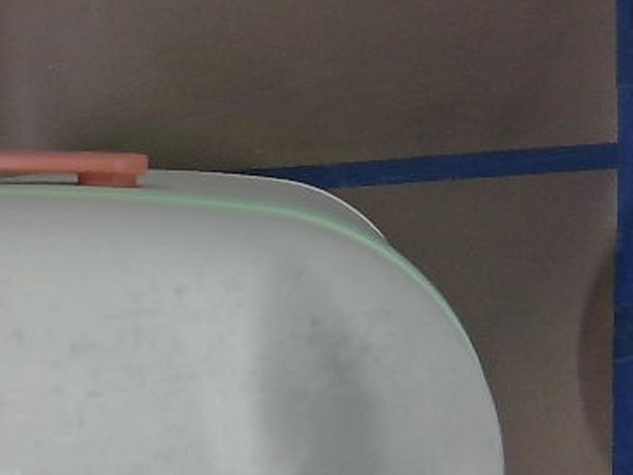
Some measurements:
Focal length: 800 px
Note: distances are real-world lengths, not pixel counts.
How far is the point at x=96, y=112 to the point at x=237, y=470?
~210 mm

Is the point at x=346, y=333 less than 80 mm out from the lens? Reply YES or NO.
NO

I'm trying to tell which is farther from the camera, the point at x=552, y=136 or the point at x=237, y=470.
the point at x=552, y=136

